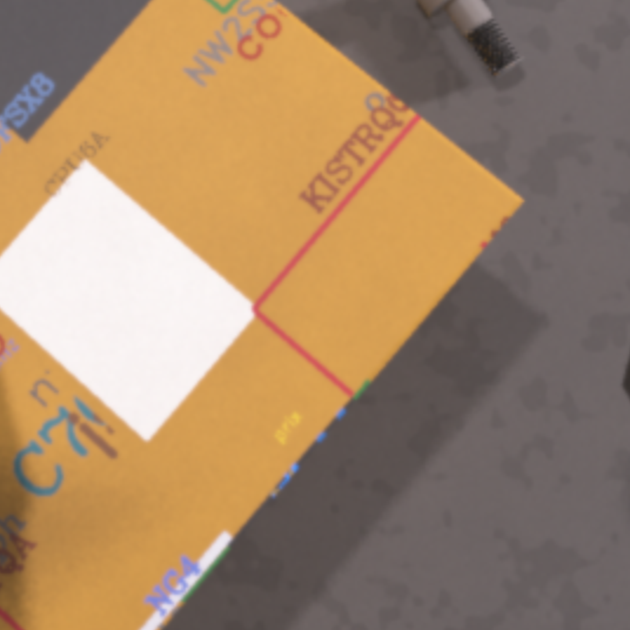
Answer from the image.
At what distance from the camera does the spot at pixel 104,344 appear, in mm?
Roughly 180 mm from the viewpoint.
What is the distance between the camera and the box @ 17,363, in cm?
17.9 cm, roughly.
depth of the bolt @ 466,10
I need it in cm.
That's 25.1 cm.
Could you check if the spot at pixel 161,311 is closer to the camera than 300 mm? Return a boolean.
true
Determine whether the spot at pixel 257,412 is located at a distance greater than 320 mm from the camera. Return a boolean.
false
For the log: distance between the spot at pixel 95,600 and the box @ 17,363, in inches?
About 1.5 in, straight-line.
